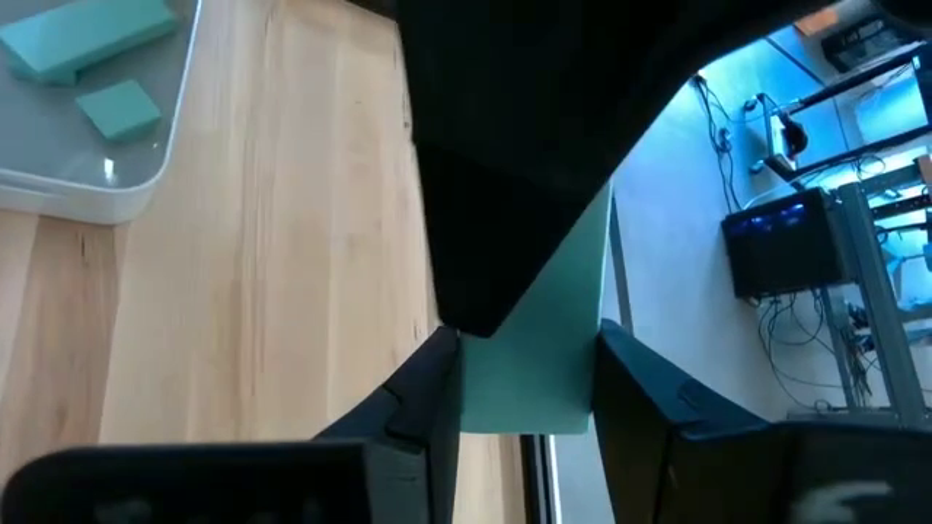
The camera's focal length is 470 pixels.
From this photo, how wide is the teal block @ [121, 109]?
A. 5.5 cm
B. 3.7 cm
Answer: B.
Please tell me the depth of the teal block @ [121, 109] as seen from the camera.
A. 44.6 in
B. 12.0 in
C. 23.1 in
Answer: B.
